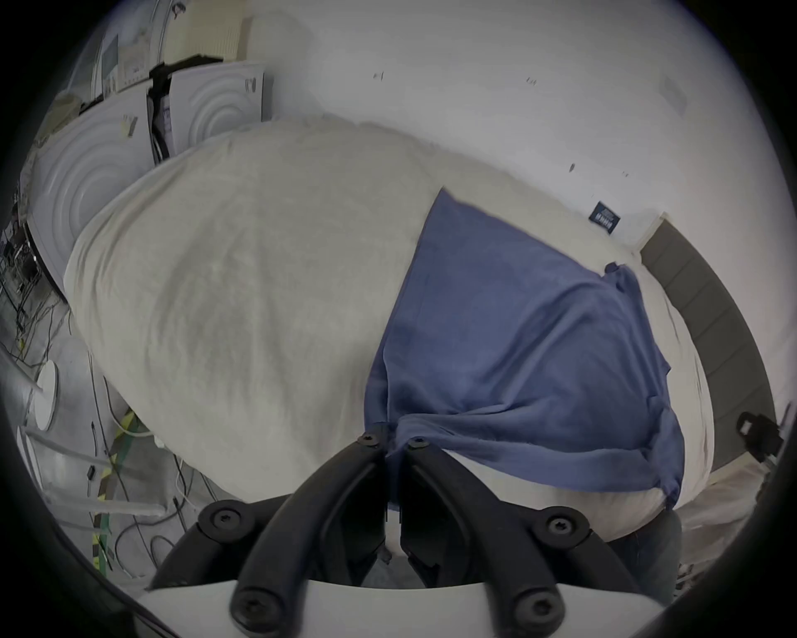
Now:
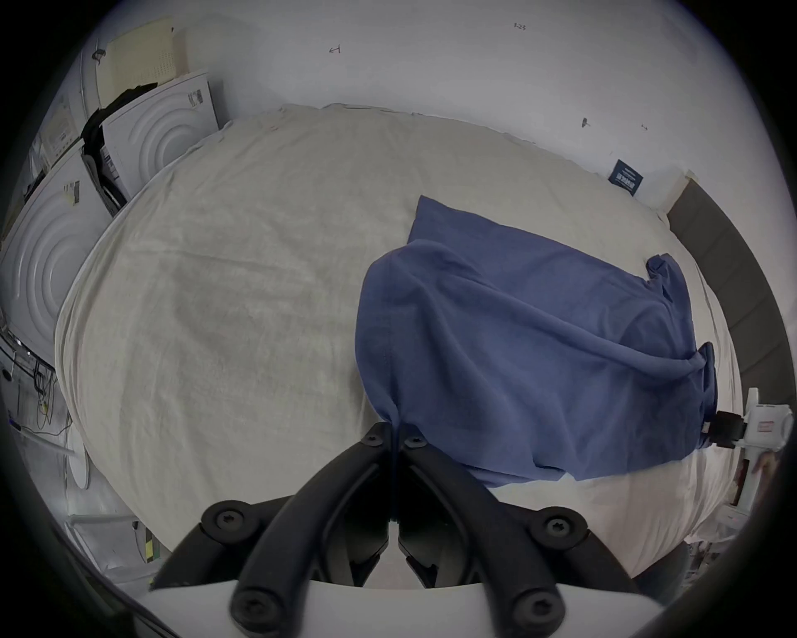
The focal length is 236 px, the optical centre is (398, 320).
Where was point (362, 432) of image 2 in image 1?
[398, 282]
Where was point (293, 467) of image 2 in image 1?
[347, 295]
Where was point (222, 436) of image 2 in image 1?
[290, 275]
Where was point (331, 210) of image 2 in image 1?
[379, 184]
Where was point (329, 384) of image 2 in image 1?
[379, 257]
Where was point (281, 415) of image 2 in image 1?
[344, 267]
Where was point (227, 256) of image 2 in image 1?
[302, 191]
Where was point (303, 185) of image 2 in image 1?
[356, 168]
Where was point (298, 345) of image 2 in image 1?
[359, 237]
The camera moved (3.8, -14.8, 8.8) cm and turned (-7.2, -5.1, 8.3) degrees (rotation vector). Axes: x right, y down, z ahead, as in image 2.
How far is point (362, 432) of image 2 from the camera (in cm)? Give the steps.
In image 1: (398, 282)
Lens distortion: too large to triangulate
Estimated depth: about 14.9 cm
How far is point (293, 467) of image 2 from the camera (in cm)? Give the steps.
In image 1: (347, 295)
Lens distortion: too large to triangulate
Estimated depth: about 13.2 cm
